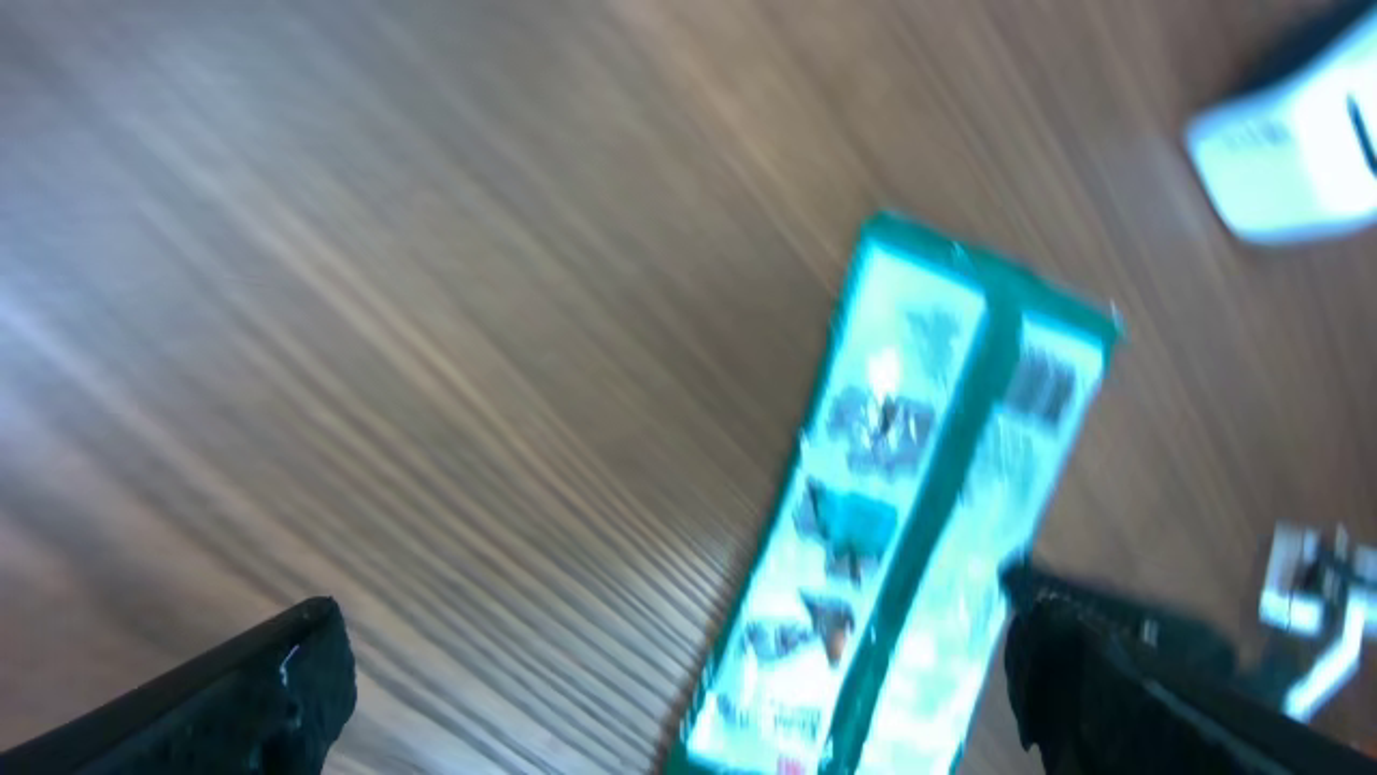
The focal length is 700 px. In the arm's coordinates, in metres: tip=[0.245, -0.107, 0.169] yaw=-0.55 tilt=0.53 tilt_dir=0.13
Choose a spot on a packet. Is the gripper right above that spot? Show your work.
Packet: pixel (969, 347)
Where the gripper would land: (482, 416)
Offset right in the picture ≈ 0.213 m
Offset up in the picture ≈ 0.024 m
Picture right, in the arm's axes = (cos(yaw), sin(yaw)) = (cos(-0.55), sin(-0.55)) = (0.853, -0.523)
Picture up, in the arm's axes = (-sin(yaw), cos(yaw)) = (0.523, 0.853)
Move = offset right * picture right + offset up * picture up = 0.213 * (0.853, -0.523) + 0.024 * (0.523, 0.853) = (0.194, -0.091) m
Goal = tip + move = (0.245, -0.107) + (0.194, -0.091) = (0.439, -0.198) m
Length of the move = sqrt(0.194^2 + (-0.091)^2) = 0.214 m
Lined up (within 0.02 m)? 0.214 >= 0.02, so no
